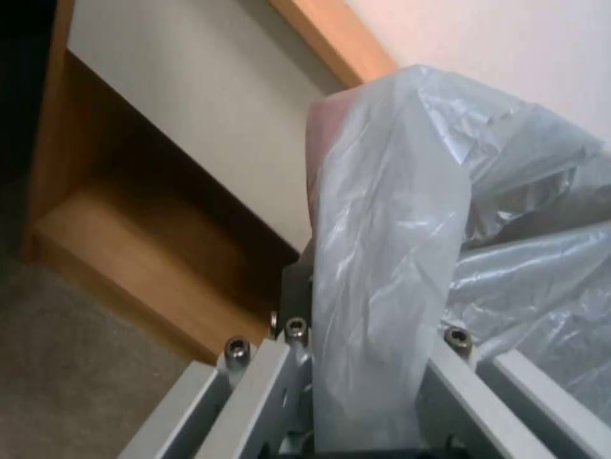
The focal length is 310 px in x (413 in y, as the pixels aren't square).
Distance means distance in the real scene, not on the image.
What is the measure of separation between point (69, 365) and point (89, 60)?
0.305m

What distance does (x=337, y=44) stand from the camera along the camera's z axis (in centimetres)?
28.0

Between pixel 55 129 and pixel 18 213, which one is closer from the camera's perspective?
pixel 55 129

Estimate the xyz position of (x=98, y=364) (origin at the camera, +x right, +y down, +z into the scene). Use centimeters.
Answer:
(-29.5, 14.0, 44.1)

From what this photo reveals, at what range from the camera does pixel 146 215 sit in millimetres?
534

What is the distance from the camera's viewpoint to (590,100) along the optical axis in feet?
1.726

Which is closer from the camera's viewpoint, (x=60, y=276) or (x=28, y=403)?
(x=28, y=403)

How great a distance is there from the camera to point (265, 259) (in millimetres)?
673

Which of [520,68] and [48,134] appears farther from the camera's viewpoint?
[520,68]

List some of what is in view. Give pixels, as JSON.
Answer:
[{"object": "film", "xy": [382, 280]}]

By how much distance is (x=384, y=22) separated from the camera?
527 millimetres

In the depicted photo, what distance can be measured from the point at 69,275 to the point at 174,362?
184 millimetres

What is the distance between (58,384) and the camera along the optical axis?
402 millimetres

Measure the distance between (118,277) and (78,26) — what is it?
0.855 ft

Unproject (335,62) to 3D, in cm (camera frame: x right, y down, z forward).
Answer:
(2.7, -11.4, 27.3)

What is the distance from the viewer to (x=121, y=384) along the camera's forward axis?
0.446m

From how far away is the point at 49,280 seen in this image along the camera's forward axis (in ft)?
1.474

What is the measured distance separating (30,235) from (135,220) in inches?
5.36
